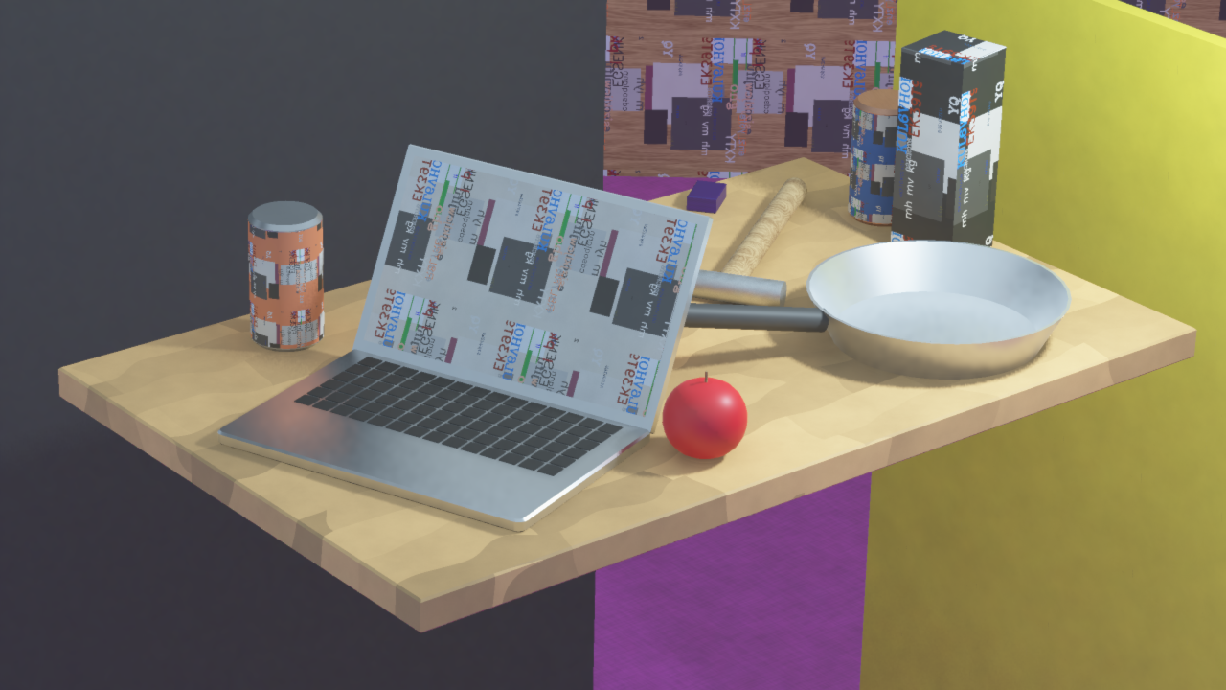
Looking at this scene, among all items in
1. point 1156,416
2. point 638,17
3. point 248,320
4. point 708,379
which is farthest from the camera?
point 638,17

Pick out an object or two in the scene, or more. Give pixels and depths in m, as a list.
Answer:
- can [285, 276]: 3.113 m

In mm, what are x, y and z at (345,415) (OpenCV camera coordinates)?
(-228, 60, 2998)

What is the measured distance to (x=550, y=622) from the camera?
409.9cm

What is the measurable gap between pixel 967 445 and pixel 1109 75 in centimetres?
48.7

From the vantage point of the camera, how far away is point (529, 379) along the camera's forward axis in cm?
304.4

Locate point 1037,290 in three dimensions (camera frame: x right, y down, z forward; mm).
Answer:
(391, -50, 3240)

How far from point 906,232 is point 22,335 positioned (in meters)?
0.880

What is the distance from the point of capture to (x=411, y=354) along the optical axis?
3100 millimetres

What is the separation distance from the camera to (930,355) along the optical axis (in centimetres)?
309.5

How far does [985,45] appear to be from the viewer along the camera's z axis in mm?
3324

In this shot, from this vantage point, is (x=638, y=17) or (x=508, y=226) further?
(x=638, y=17)

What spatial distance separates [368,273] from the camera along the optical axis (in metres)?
3.746

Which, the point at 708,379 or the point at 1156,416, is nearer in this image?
the point at 708,379

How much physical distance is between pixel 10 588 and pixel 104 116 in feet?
1.643

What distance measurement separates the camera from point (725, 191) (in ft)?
11.488

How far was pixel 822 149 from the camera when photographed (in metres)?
6.073

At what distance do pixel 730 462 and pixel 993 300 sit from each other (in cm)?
42.8
